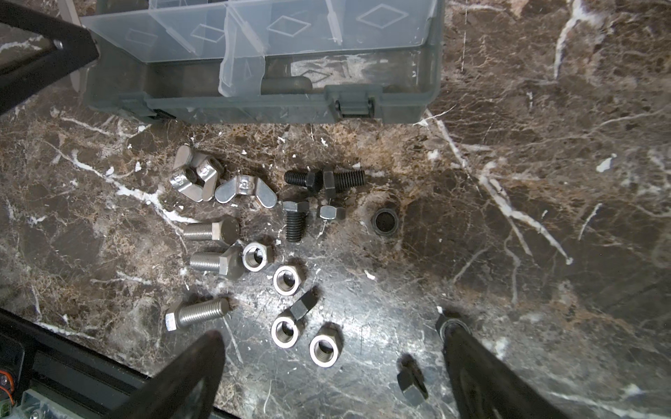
Q1. If the camera panned left, would the marble's distance from the centre of the view grow?
A: yes
B: no
A1. A

Q2. Ranked by vertical place in the image, with rank 1 nearest the top edge, which of the black bolt at (297, 210) or the black nut at (306, 301) has the lower-numbered rank?
A: the black nut
B: the black bolt
A2. B

Q3. Which side of the marble would you tap to send it toward the middle of the picture, left or right?
A: right
B: left
A3. A

Q4. Which is nearer to bumping into the bottom border of the picture: the marble or the black nut at (306, 301)?
A: the marble
B: the black nut
A4. B

